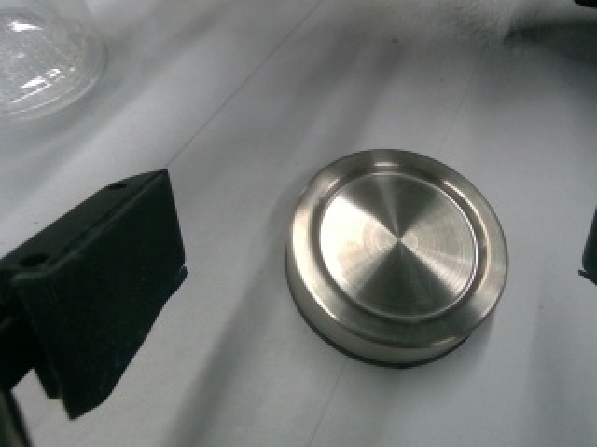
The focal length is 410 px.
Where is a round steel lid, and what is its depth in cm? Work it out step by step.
Location: (398, 246)
Endpoints: (292, 223), (501, 293)
Size in the image = √((501 − 292)² + (293 − 223)²) = 220 px
Real size ≈ 6.9 cm
Distance from the camera = focal length × real size / size in the image = 410 × 6.9 / 220 = 12.9 cm
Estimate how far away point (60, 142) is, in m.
0.152
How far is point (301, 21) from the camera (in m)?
0.209
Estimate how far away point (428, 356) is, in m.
0.123
